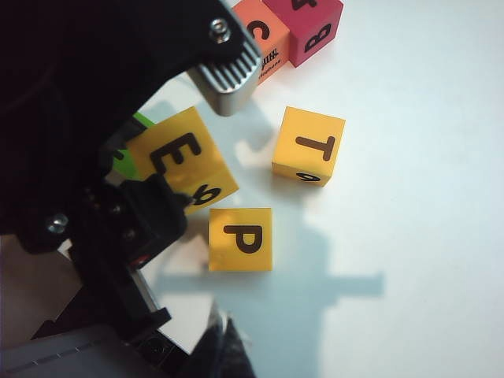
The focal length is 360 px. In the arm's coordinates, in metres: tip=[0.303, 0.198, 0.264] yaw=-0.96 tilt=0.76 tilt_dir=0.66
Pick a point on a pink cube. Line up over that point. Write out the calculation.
Pink cube: at (312, 20)
Spot straight below the gripper: (261, 282)
Gap right in the image ~ 0.043 m
Gap up in the image ~ 0.224 m
Image right, in the arm's axes = (cos(yaw), sin(yaw)) = (cos(-0.96), sin(-0.96)) = (0.574, -0.819)
Image up, in the arm's axes = (-sin(yaw), cos(yaw)) = (0.819, 0.574)
Move = gap right * image right + gap up * image up = 0.043 * (0.574, -0.819) + 0.224 * (0.819, 0.574) = (0.208, 0.093) m
Goal = tip + move = (0.303, 0.198) + (0.208, 0.093) = (0.511, 0.291) m
Length of the move = sqrt(0.208**2 + 0.093**2) = 0.228 m
Lined up before the move (within 0.02 m)? 0.228 >= 0.02, so no
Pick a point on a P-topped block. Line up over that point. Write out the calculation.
P-topped block: at (240, 238)
Spot straight below the gripper: (261, 282)
Gap right in the image ~ -0.015 m
Gap up in the image ~ 0.036 m
Image right, in the arm's axes = (cos(yaw), sin(yaw)) = (cos(-0.96), sin(-0.96)) = (0.574, -0.819)
Image up, in the arm's axes = (-sin(yaw), cos(yaw)) = (0.819, 0.574)
Move = gap right * image right + gap up * image up = -0.015 * (0.574, -0.819) + 0.036 * (0.819, 0.574) = (0.021, 0.033) m
Goal = tip + move = (0.303, 0.198) + (0.021, 0.033) = (0.324, 0.231) m
Length of the move = sqrt(0.021**2 + 0.033**2) = 0.039 m
Lined up before the move (within 0.02 m)? 0.039 >= 0.02, so no
